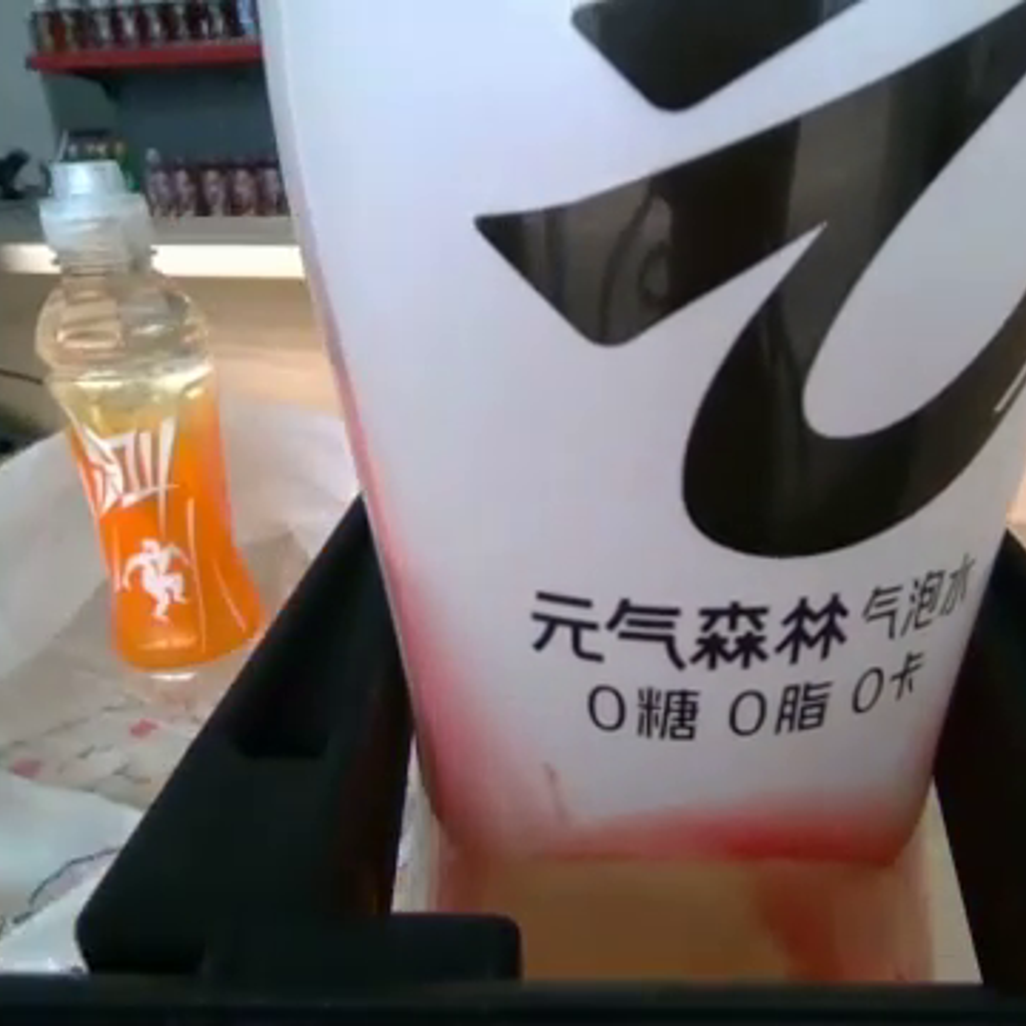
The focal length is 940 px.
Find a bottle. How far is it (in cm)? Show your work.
Position in the image: (123, 340)
Opposite edges: (76, 162), (205, 659)
Size in the image = sqrt((205 - 76)**2 + (659 - 162)**2) = 513 px
Real size ~ 21.8 cm
Distance from the camera = focal length * real size / size in the image = 940 * 21.8 / 513 = 39.9 cm
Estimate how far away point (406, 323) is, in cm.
6.0
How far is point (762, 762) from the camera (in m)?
0.08
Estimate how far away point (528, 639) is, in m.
0.07
